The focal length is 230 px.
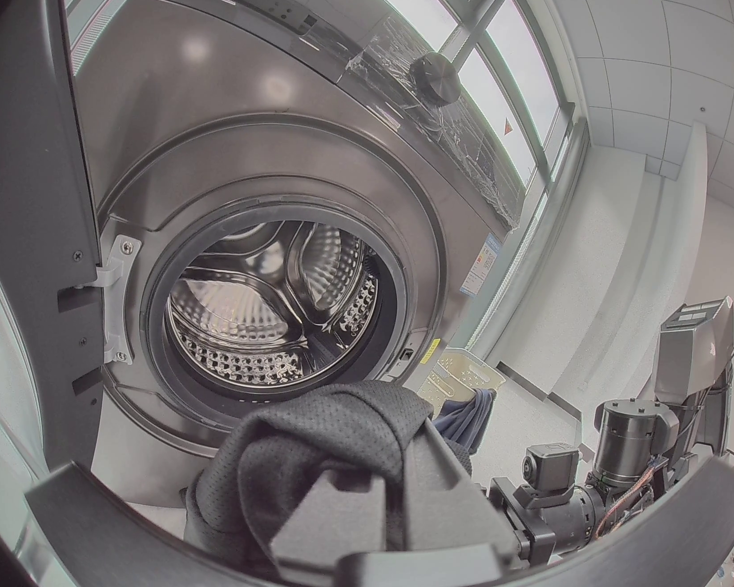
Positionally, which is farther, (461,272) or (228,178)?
(461,272)

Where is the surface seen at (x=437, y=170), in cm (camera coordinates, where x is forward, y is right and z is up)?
(24.1, 8.1, 14.5)

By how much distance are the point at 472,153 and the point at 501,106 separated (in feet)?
5.092

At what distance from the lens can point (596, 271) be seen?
4.726 ft

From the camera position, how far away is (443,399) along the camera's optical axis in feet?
2.260

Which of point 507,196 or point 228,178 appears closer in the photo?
point 228,178

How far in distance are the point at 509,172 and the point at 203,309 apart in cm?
65.6

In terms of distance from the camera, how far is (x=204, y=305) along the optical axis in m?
0.458

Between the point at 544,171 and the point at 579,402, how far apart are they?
88.29 inches

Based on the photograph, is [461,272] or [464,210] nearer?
[464,210]

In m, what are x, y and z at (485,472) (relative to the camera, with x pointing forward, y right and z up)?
(0.747, 0.476, -0.761)

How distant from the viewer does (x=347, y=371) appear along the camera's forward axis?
1.296 feet

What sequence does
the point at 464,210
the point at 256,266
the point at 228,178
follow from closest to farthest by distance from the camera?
the point at 228,178 < the point at 464,210 < the point at 256,266

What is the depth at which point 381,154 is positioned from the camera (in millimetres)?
209

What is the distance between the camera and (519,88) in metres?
1.084

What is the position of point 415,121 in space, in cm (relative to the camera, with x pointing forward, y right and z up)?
(19.8, 4.7, 17.8)

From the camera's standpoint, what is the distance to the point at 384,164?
21.7cm

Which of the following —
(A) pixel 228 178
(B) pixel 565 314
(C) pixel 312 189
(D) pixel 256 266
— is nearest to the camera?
(A) pixel 228 178

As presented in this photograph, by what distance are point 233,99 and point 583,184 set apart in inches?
107.69

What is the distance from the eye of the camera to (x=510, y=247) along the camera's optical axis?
1797mm

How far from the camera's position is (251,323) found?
0.536 m

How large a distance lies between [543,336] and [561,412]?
2.560ft

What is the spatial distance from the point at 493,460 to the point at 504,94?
2.160 meters
